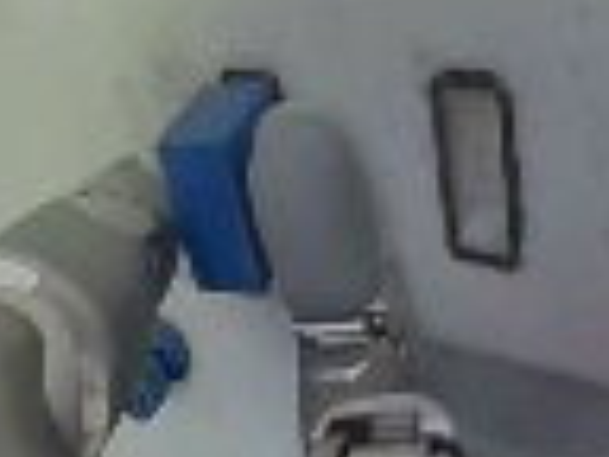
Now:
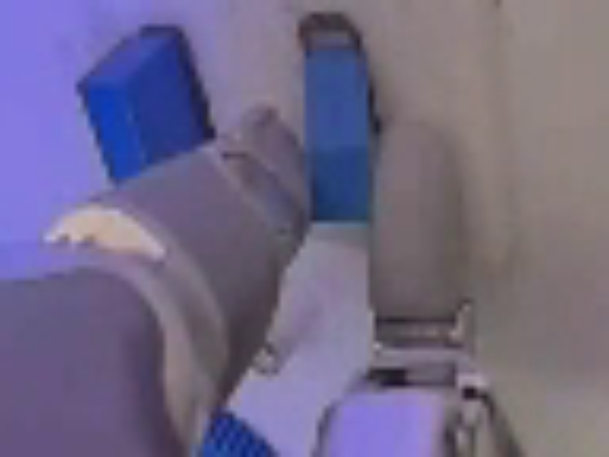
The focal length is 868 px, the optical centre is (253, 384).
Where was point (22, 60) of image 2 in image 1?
[70, 99]
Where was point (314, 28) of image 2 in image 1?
[449, 86]
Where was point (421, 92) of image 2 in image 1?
[583, 175]
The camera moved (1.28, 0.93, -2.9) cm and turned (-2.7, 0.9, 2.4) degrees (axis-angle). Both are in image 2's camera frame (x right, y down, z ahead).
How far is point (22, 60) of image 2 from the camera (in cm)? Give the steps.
Match in image 1: (70, 99)
Lens distortion: too large to triangulate
Depth by eye ≈ 19.1 cm
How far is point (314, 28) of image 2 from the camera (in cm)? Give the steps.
Match in image 1: (449, 86)
Lens distortion: too large to triangulate
Depth by eye ≈ 13.9 cm
